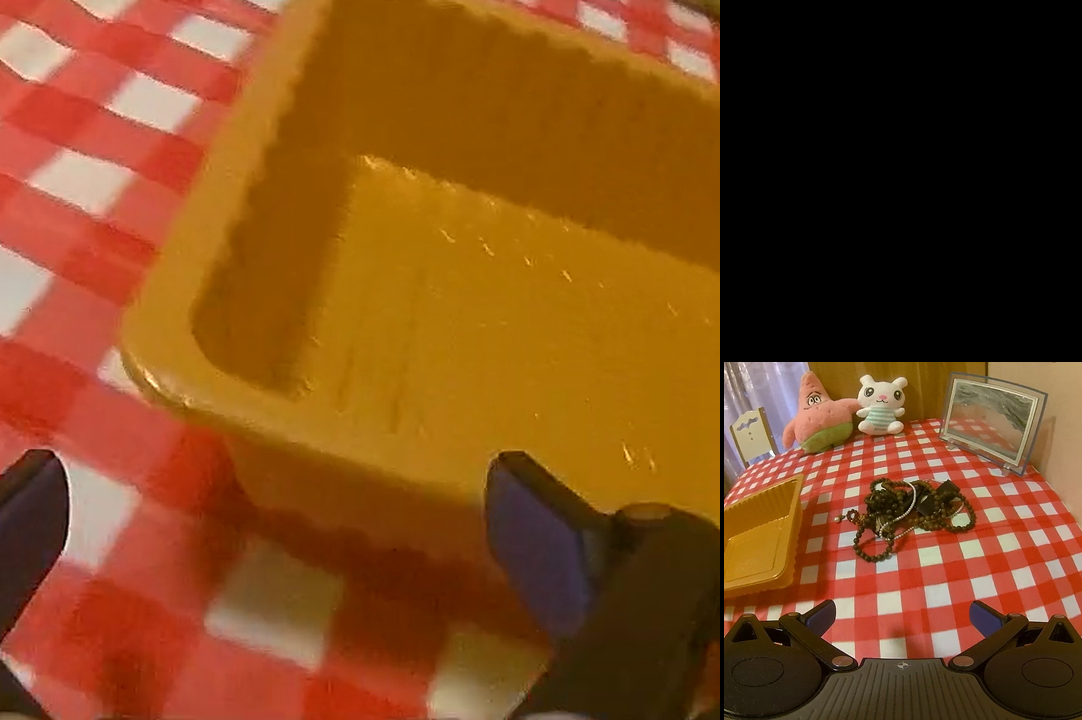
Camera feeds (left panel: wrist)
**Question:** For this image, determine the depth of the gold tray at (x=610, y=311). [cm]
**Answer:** 32.0cm.

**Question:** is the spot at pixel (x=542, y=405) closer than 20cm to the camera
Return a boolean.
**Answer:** False

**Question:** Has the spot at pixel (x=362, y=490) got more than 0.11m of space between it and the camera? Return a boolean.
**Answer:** True

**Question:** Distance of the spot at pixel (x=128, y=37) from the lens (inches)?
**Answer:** 14.0in.

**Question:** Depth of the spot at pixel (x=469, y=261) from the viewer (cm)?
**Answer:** 31.8cm.

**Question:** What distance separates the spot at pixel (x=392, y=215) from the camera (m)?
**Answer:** 0.322m.

